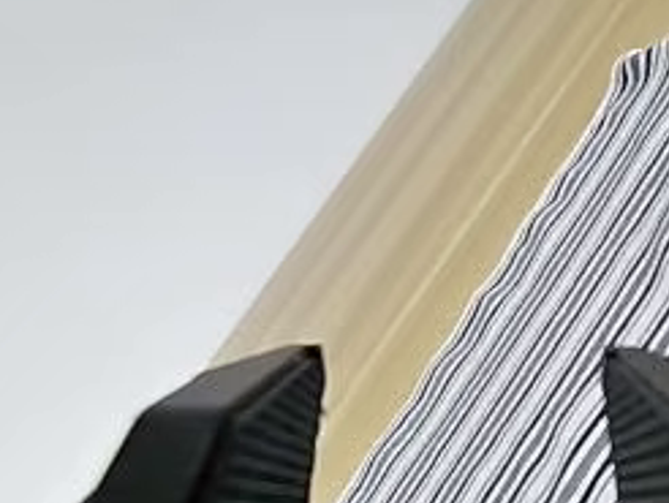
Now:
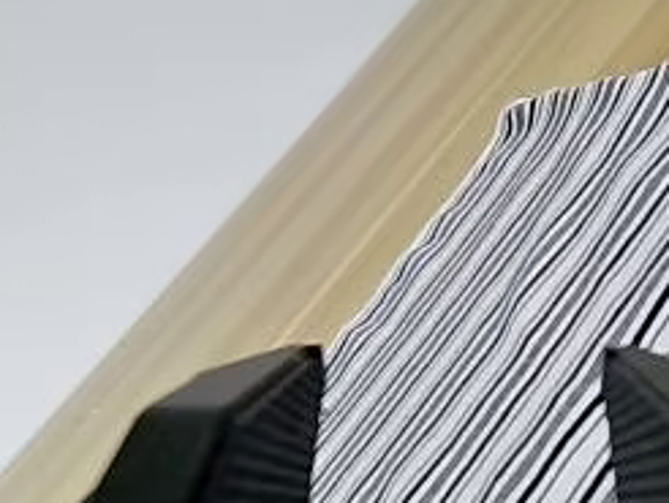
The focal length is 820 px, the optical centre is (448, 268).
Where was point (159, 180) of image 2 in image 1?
[259, 167]
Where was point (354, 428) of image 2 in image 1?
[494, 391]
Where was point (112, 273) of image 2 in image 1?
[223, 259]
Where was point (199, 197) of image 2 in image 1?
[298, 180]
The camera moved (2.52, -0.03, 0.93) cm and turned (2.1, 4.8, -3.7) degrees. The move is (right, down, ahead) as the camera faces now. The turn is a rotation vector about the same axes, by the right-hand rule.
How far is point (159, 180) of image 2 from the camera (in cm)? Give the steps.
In image 1: (259, 167)
Lens distortion: small
With the camera's turn undone = (259, 167) rotated by (-2.1, -4.8, 3.7) degrees = (192, 181)
Disparity in x = 192 - 159 = 33 px
Pixels from centre = 192 - 448 = -256 px
Depth = (focal length × move right - pixels from centre × move ahead) / disparity = (820 × 2.52 - (-256) × 0.93) / 33 = (2066.4 - (-238.08)) / 33 = 2304.48 / 33 = 69.8 cm
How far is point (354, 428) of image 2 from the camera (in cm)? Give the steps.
In image 1: (494, 391)
Lens distortion: small
With the camera's turn undone = (494, 391) rotated by (-2.1, -4.8, 3.7) degrees = (416, 422)
Disparity in x = 416 - 354 = 62 px
Pixels from centre = 416 - 448 = -32 px
Depth = (focal length × move right - pixels from centre × move ahead) / disparity = (820 × 2.52 - (-32) × 0.93) / 62 = (2066.4 - (-29.76)) / 62 = 2096.16 / 62 = 33.8 cm
